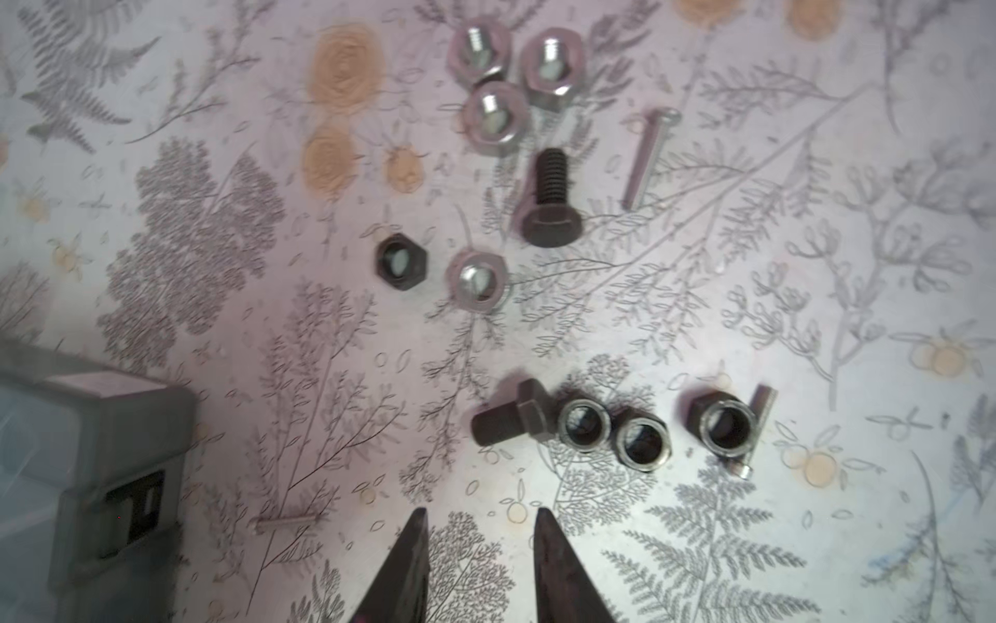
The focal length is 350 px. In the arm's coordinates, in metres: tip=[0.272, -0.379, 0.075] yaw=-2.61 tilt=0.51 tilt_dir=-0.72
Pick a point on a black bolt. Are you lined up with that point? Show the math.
Black bolt: at (512, 421)
Where the gripper would land: (510, 445)
Gap right in the picture ≈ 0.002 m
Gap up in the picture ≈ 0.013 m
Picture right, in the arm's axes = (cos(yaw), sin(yaw)) = (cos(-2.61), sin(-2.61)) = (-0.862, -0.507)
Picture up, in the arm's axes = (-sin(yaw), cos(yaw)) = (0.507, -0.862)
Move = gap right × picture right + gap up × picture up = 0.002 × (-0.862, -0.507) + 0.013 × (0.507, -0.862) = (0.005, -0.012) m
Target = tip + move = (0.272, -0.379) + (0.005, -0.012) = (0.277, -0.391) m
Length of the move = √(0.005² + (-0.012)²) = 0.013 m
Lined up (within 0.02 m)? 0.013 < 0.02, so yes
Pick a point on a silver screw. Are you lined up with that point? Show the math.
Silver screw: at (646, 159)
Where the gripper would land: (510, 445)
Gap right in the picture ≈ 0.056 m
Gap up in the picture ≈ 0.113 m
Picture right, in the arm's axes = (cos(yaw), sin(yaw)) = (cos(-2.61), sin(-2.61)) = (-0.862, -0.507)
Picture up, in the arm's axes = (-sin(yaw), cos(yaw)) = (0.507, -0.862)
Move = gap right × picture right + gap up × picture up = 0.056 × (-0.862, -0.507) + 0.113 × (0.507, -0.862) = (0.009, -0.126) m
Target = tip + move = (0.272, -0.379) + (0.009, -0.126) = (0.281, -0.505) m
Length of the move = √(0.009² + (-0.126)²) = 0.126 m
Lined up (within 0.02 m)? 0.126 ≥ 0.02, so no
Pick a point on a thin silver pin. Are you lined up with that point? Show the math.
Thin silver pin: at (283, 522)
Where the gripper would land: (510, 445)
Gap right in the picture ≈ -0.112 m
Gap up in the picture ≈ -0.041 m
Picture right, in the arm's axes = (cos(yaw), sin(yaw)) = (cos(-2.61), sin(-2.61)) = (-0.862, -0.507)
Picture up, in the arm's axes = (-sin(yaw), cos(yaw)) = (0.507, -0.862)
Move = gap right × picture right + gap up × picture up = -0.112 × (-0.862, -0.507) + (-0.041) × (0.507, -0.862) = (0.076, 0.092) m
Target = tip + move = (0.272, -0.379) + (0.076, 0.092) = (0.348, -0.287) m
Length of the move = √(0.076² + 0.092²) = 0.119 m
Lined up (within 0.02 m)? 0.119 ≥ 0.02, so no
